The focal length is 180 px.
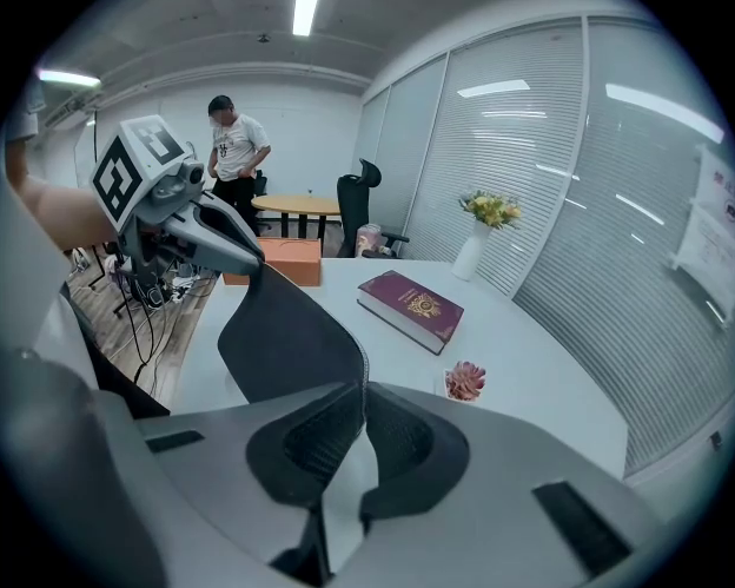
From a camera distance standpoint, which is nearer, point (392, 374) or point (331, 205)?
point (392, 374)

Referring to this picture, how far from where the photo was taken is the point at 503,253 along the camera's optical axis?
79.2 cm

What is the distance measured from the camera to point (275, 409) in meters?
0.062

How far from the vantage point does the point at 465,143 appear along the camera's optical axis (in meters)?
0.865

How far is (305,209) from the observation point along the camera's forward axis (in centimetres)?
123.0

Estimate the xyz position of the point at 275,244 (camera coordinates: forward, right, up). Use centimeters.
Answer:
(44.2, -25.2, 13.5)

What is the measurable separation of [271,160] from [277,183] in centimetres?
39.5

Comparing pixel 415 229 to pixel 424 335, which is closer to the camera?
pixel 424 335

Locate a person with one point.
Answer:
(237, 150)

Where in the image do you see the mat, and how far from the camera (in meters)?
(287,338), 0.148 meters

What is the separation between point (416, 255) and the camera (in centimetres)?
145.5

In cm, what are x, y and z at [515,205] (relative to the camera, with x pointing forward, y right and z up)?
(49.1, 53.2, 31.8)

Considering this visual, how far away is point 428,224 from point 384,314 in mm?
1177

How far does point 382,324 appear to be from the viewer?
37.6 centimetres

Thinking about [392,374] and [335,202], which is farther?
[335,202]

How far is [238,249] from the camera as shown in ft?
0.497

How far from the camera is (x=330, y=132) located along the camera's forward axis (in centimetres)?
234.4

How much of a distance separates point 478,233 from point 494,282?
0.416 meters

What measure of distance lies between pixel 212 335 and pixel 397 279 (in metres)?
0.424
